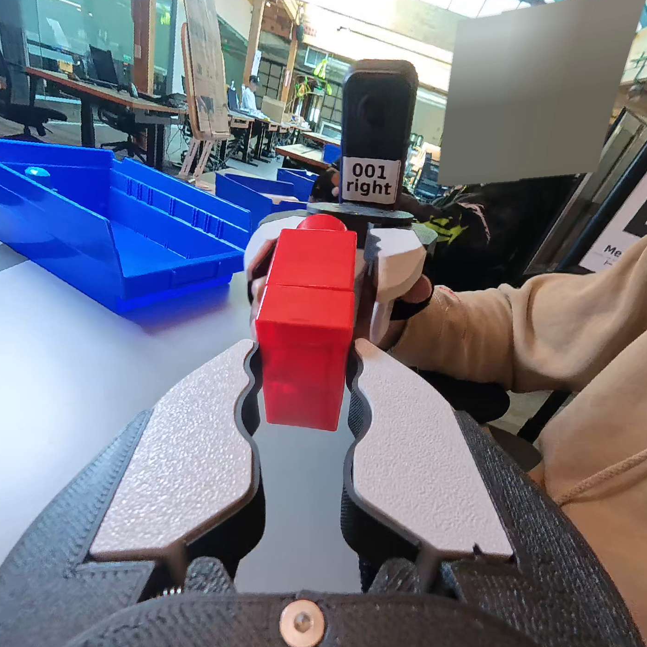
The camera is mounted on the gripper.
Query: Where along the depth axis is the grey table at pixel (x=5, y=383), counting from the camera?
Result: 10.5 in.
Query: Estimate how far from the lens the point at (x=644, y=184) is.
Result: 24.2 in.
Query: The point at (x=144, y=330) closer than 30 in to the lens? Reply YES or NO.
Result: YES.
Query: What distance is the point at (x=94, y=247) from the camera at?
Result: 14.3 in.
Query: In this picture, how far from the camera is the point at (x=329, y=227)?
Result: 6.6 in.
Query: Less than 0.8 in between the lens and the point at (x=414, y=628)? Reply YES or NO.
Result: NO.
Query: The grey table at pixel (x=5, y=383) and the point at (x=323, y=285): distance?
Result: 11.1 in.
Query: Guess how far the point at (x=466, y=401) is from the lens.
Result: 16.0 in.
